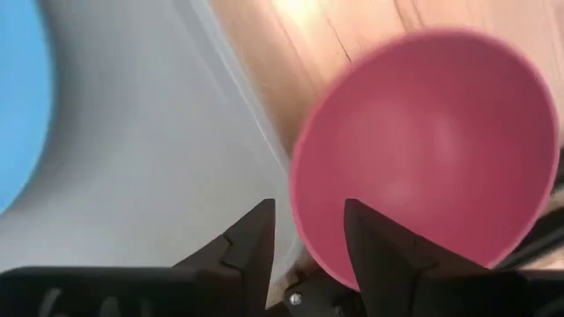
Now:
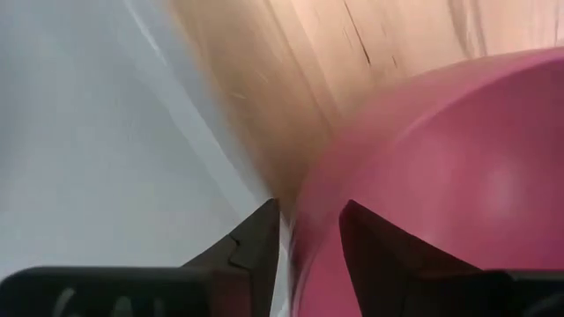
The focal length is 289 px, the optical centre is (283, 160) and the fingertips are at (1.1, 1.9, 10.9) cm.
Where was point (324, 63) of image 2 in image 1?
[318, 58]
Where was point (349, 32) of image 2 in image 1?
[335, 41]
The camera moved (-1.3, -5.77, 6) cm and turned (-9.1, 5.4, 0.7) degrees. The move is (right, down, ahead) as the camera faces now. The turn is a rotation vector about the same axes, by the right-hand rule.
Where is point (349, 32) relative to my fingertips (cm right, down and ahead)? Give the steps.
Same point in image 1: (335, 41)
Lens distortion: small
Corrected for the turn = (335, 41) rotated by (9.1, -5.4, -0.7) degrees = (309, -15)
Parallax in y = -15 − 32 = -47 px
Pixels from centre = -15 − 160 = -175 px
Depth = (focal length × move down − pixels from centre × move ahead) ÷ parallax = (289 × (-5.77) − (-175) × 6) ÷ (-47) = (-1667.53 − (-1050)) ÷ (-47) = -617.53 ÷ (-47) = 13.1 cm
Right of the camera = (x − centre x) × depth ÷ focal length = (349 − 283) × 13.1 ÷ 289 = 3.0 cm
Down from the camera = (y − centre y) × depth ÷ focal length = (32 − 160) × 13.1 ÷ 289 = -5.8 cm
Offset = (right, down, depth) − fingertips = (3.0, -5.8, 13.1) − (1.1, 1.9, 10.9) = (1.9, -7.7, 2.2) cm
Between the fingers? no
